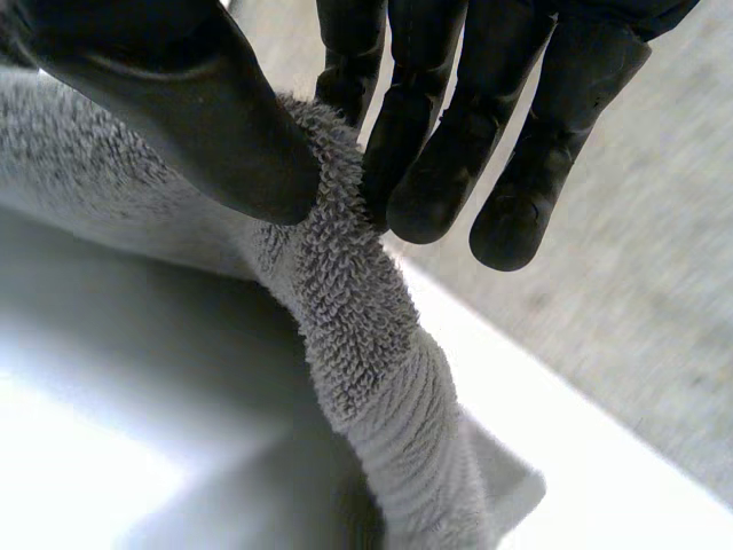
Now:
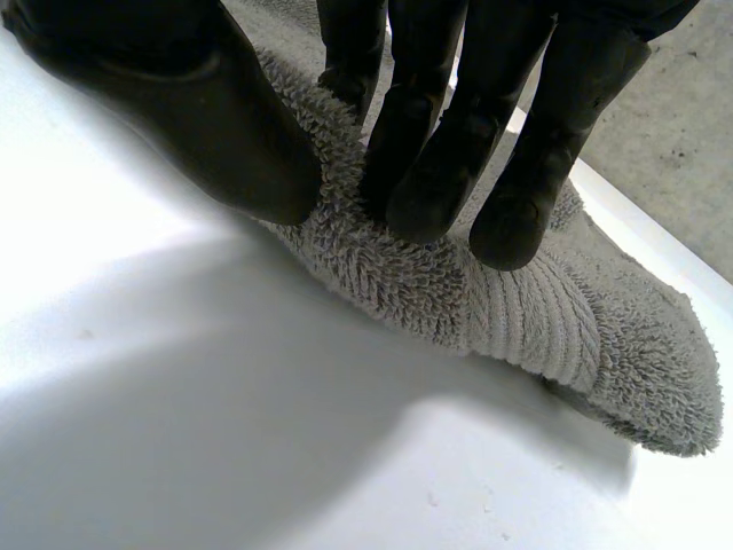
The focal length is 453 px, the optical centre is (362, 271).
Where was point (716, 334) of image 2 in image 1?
[589, 488]
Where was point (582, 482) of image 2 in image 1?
out of view
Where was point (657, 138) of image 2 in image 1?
[520, 281]
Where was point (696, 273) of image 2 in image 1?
[572, 411]
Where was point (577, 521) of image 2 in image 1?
out of view
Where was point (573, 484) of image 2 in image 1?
out of view
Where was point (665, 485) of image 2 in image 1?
out of view
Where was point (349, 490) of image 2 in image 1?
out of view
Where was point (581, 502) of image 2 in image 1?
out of view
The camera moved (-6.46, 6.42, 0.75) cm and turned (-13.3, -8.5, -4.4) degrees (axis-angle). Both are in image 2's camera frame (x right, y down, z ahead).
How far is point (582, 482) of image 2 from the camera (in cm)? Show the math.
Same point in image 1: out of view, so can't triangulate
Depth ≈ 15.6 cm
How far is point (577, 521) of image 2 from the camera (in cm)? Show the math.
Same point in image 1: out of view, so can't triangulate
Depth ≈ 14.4 cm
